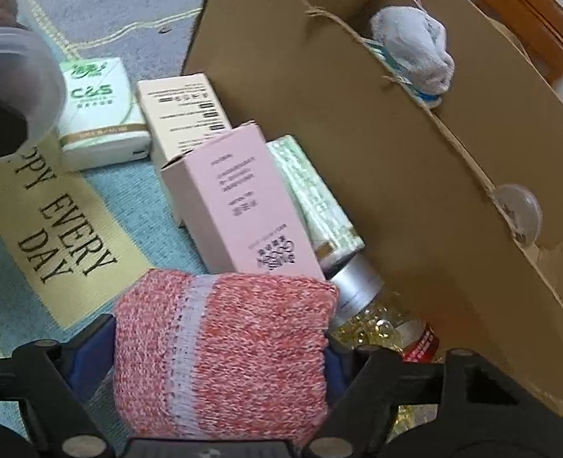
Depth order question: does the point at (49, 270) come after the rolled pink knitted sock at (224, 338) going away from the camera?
Yes

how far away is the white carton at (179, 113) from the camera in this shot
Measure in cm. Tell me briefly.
20.3 cm.

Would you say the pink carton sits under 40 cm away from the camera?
Yes

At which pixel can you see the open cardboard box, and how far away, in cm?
(336, 124), 17.9 cm

